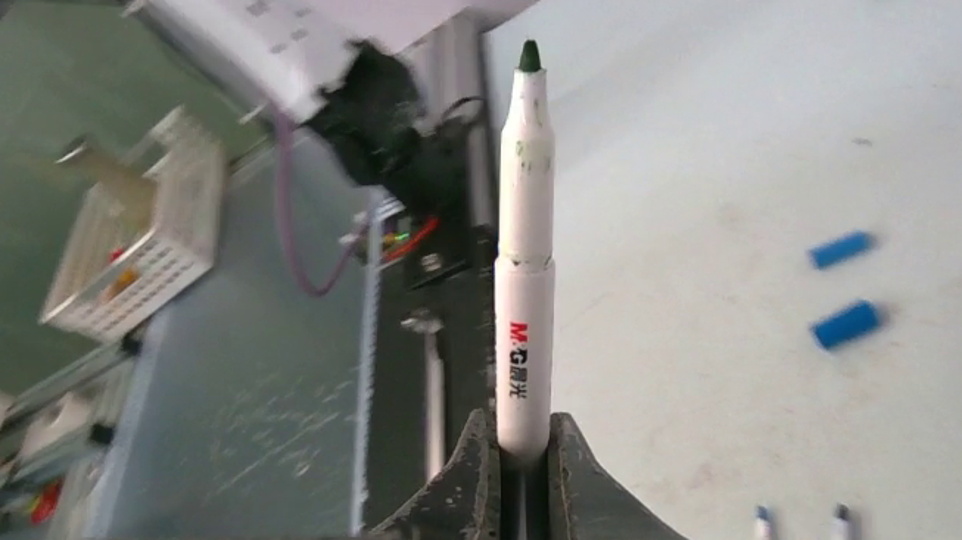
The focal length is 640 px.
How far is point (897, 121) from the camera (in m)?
0.384
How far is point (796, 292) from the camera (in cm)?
36.7
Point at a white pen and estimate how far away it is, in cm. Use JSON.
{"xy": [526, 156], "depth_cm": 9.1}
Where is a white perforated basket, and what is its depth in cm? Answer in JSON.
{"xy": [167, 256], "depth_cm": 74.6}
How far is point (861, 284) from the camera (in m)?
0.348
